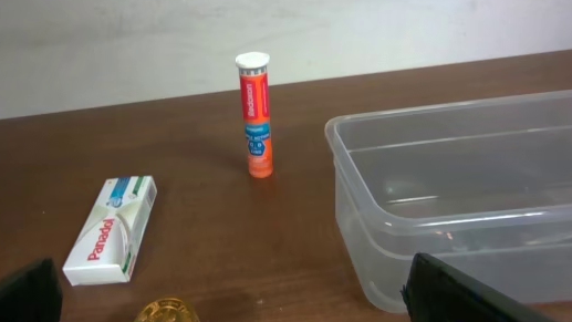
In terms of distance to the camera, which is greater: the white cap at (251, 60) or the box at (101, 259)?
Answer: The white cap.
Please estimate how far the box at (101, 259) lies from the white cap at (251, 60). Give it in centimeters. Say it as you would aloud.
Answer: Twenty-two centimetres.
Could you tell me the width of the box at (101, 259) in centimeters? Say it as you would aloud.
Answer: Five centimetres.
